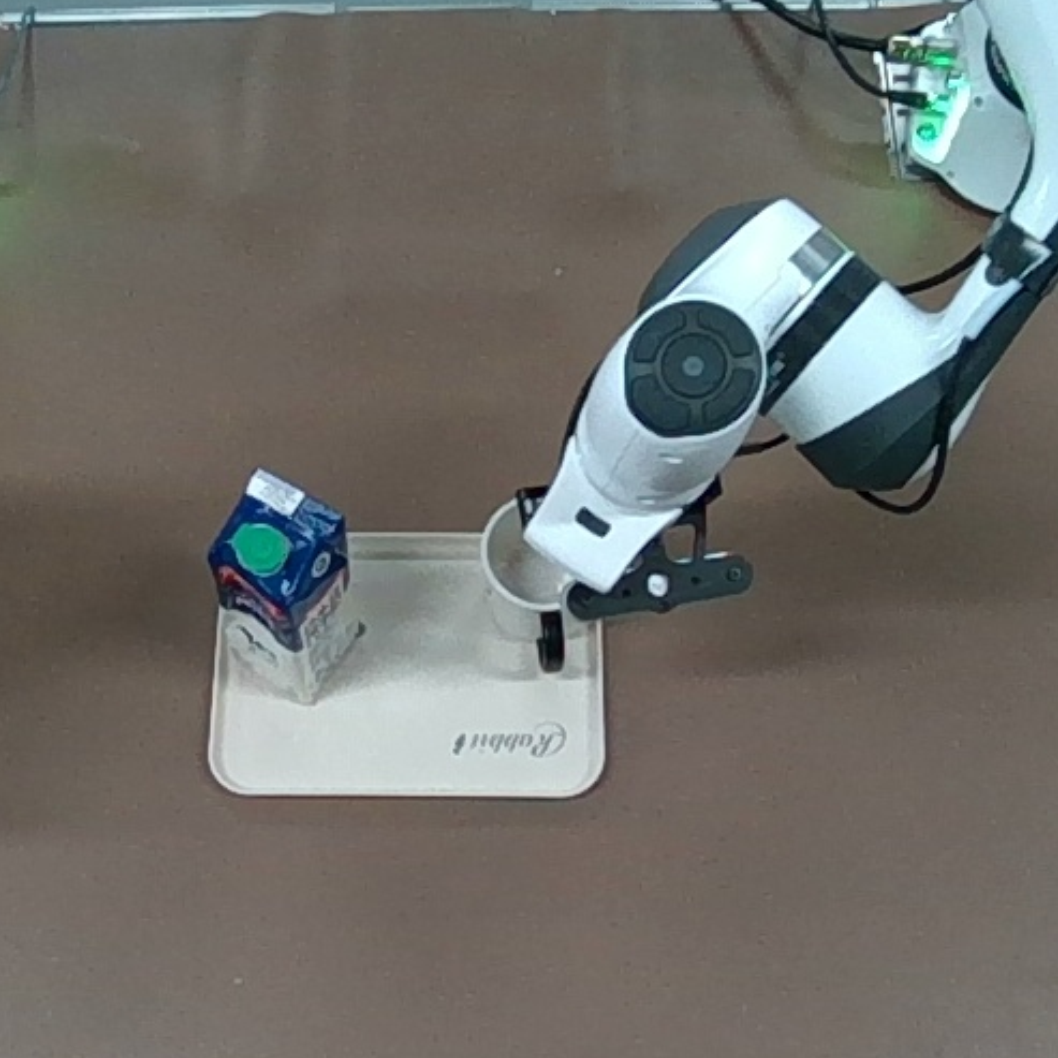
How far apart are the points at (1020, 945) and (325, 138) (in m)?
0.903
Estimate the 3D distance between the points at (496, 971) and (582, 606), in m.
0.317
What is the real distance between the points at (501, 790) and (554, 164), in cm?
58.5
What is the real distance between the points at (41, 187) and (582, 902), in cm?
80.9
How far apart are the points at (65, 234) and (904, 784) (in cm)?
86.5
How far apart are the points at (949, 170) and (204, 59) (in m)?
0.695
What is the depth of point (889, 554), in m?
1.154
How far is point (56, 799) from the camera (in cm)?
109.7
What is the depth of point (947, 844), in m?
1.067
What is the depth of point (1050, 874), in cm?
105.9
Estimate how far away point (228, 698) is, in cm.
111.8
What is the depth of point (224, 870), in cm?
107.5
